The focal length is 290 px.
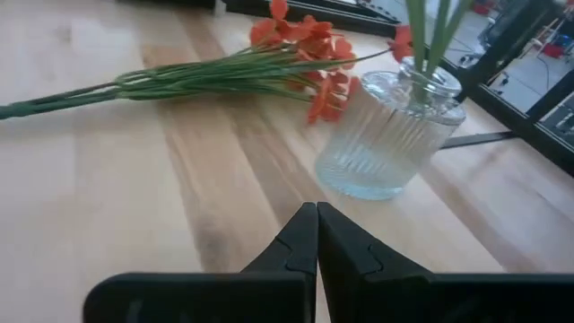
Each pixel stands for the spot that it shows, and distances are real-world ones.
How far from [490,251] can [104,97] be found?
0.26m

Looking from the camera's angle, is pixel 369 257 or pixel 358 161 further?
pixel 358 161

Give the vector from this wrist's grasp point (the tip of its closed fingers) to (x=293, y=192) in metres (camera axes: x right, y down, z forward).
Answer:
(-0.007, -0.001, 0.063)

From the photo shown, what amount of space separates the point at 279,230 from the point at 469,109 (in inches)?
13.18

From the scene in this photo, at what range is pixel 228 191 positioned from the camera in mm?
157

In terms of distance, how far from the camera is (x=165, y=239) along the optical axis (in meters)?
0.13

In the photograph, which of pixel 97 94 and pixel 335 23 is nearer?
pixel 97 94

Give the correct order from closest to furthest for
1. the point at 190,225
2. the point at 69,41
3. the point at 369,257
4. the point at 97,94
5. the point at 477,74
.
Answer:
the point at 369,257
the point at 190,225
the point at 97,94
the point at 69,41
the point at 477,74

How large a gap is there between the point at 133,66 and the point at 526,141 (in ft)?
1.40

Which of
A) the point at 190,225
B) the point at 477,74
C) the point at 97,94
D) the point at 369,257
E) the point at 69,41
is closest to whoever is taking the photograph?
the point at 369,257

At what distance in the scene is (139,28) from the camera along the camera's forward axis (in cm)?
24.8

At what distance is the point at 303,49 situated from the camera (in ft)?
0.77

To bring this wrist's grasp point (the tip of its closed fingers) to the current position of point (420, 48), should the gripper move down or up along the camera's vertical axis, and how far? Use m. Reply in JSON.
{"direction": "up", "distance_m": 0.073}

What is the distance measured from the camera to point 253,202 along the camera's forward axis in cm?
15.7

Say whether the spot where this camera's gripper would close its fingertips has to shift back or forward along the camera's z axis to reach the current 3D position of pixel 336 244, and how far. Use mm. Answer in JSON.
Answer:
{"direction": "back", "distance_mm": 34}

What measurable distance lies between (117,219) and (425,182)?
0.20 m

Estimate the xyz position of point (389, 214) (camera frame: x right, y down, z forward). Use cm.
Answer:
(6.5, 3.3, 18.4)

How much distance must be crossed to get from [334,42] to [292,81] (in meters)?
0.07

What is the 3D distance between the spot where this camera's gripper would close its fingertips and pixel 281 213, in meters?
0.05

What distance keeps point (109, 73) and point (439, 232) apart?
24.2cm

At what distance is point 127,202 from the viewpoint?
134mm

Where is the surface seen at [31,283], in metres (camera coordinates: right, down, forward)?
(-0.090, 0.042, 0.102)

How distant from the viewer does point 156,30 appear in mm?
257

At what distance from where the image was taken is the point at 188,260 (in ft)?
0.41

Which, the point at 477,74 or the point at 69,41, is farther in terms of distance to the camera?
the point at 477,74

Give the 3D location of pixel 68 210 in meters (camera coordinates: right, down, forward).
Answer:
(-0.094, 0.020, 0.123)

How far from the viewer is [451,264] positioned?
171 millimetres
